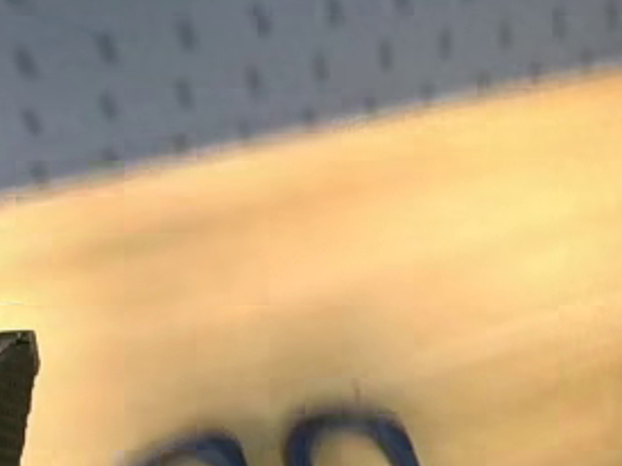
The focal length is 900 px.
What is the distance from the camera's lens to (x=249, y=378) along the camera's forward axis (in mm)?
267

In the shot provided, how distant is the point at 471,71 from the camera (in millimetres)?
338

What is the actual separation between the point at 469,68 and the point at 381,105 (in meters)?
0.035

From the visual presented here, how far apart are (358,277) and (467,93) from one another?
97 millimetres

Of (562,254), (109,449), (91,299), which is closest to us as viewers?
(109,449)

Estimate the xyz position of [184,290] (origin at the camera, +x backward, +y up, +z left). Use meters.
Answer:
(-0.282, -0.019, 0.040)

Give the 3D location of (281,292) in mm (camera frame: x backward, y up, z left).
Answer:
(-287, -19, 10)

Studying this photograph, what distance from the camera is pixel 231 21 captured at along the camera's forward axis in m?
0.275

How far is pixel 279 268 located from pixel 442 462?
0.081 m

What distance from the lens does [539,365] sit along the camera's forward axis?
0.282 m

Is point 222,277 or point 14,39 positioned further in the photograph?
point 222,277

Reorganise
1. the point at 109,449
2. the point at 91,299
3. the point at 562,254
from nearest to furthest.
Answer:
the point at 109,449, the point at 91,299, the point at 562,254

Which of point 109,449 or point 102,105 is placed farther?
point 102,105

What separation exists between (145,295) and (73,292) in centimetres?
2.3

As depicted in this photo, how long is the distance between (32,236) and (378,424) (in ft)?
0.414

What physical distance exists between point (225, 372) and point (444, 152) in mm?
123

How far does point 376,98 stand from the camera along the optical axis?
329 millimetres

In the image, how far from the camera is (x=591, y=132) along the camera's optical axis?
352 millimetres

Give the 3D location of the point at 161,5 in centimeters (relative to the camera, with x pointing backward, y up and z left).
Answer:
(-26.0, 6.6, 4.3)

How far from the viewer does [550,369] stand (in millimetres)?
282

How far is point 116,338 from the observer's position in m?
0.269

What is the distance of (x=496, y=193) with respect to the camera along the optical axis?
32.5cm

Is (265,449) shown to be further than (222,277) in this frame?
No
